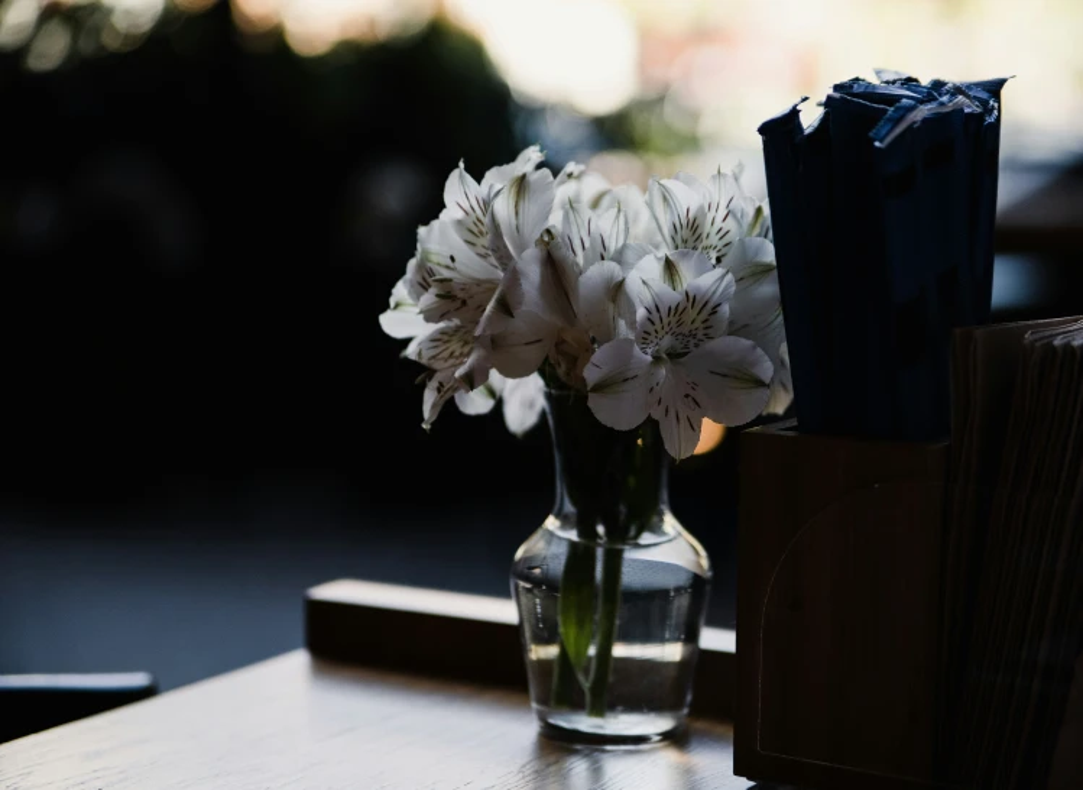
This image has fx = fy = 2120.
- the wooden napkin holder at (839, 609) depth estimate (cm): 70.3
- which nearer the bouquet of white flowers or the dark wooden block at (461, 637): bouquet of white flowers
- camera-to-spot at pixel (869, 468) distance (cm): 69.7
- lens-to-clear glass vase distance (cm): 77.5
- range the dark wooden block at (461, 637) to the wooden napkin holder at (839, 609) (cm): 23.1
